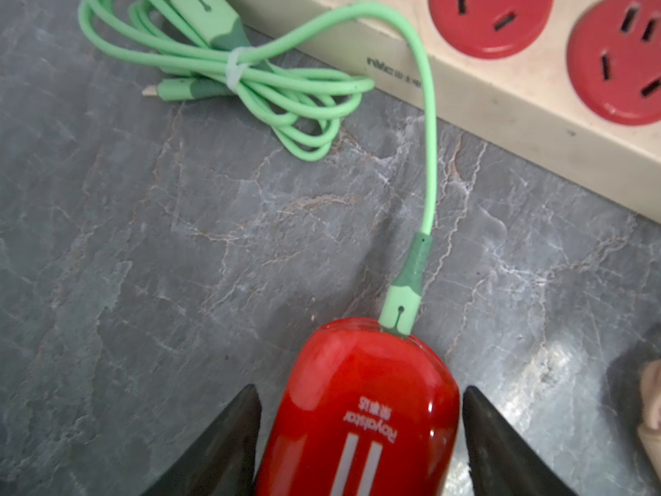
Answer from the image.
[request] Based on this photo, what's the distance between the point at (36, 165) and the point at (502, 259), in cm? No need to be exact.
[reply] 19 cm
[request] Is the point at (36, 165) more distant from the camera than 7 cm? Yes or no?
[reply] yes
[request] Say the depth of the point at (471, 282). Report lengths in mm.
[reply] 99 mm
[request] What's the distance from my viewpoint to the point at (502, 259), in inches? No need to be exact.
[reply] 4 in
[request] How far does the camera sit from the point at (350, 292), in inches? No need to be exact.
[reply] 4 in
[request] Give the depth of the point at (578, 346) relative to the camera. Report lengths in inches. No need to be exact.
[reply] 4 in
